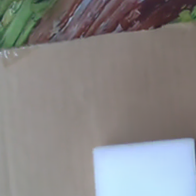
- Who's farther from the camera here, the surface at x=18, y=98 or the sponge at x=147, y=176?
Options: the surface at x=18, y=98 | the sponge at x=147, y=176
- the surface at x=18, y=98
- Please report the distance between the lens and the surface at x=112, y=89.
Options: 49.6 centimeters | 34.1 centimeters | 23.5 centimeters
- 34.1 centimeters
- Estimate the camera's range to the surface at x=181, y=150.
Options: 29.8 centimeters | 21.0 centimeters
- 29.8 centimeters
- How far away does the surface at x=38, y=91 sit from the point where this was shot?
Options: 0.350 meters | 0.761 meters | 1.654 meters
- 0.350 meters
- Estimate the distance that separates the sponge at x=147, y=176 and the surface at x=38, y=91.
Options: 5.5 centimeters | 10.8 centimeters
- 10.8 centimeters
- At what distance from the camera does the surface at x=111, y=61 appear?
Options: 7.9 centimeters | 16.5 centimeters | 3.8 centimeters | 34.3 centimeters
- 34.3 centimeters
